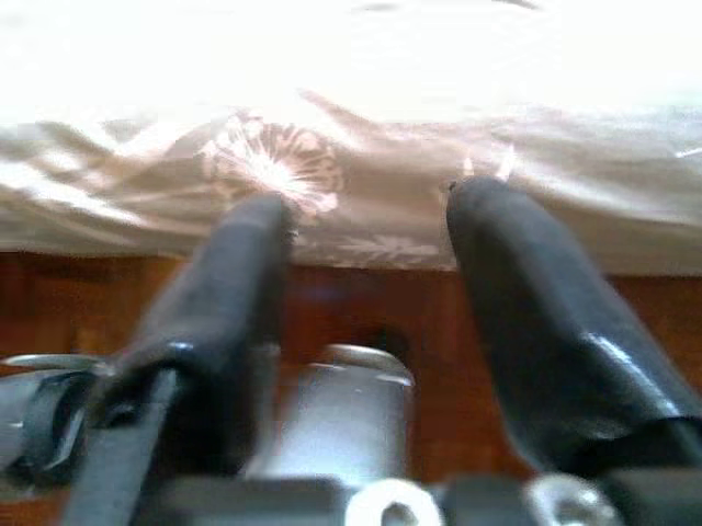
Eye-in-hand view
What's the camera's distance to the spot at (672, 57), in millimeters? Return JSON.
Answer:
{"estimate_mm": 264}
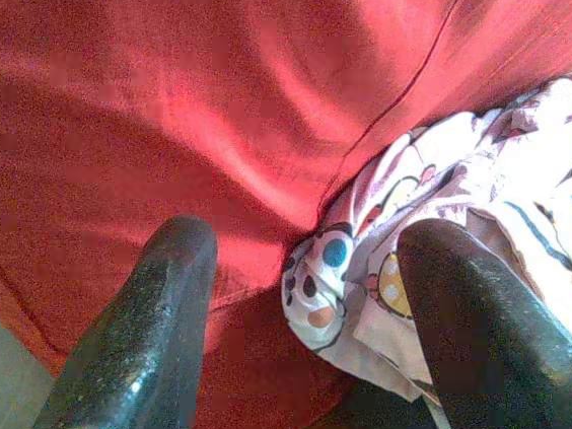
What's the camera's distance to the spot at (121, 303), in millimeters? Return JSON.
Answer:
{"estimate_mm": 66}
